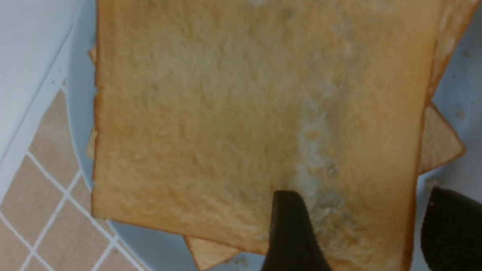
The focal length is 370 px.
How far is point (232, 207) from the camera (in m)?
0.126
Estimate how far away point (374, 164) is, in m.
0.109
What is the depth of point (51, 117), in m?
0.213
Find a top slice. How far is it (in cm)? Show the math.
Position in the image: (221, 97)
Endpoints: (95, 121), (445, 121)
Apparent size = 445 - 95 = 350 px
True size: about 12.4 cm
Depth = focal length * true size / apparent size = 370 * 12.4 / 350 = 13.1 cm
